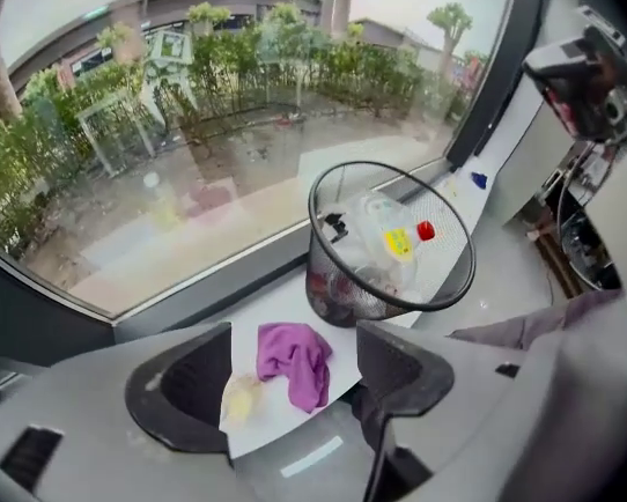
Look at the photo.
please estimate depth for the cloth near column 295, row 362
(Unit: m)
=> 0.300 metres.
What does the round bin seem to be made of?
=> It seems to be made of dark metal mesh.
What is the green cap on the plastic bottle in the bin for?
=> The bottle's cap is red, not green.
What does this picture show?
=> A gripper is held over a white ledge by a window, where a crumpled cloth lies near a round bin holding plastic rubbish, with plants visible outside.
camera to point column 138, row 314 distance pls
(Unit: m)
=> 0.246 metres.
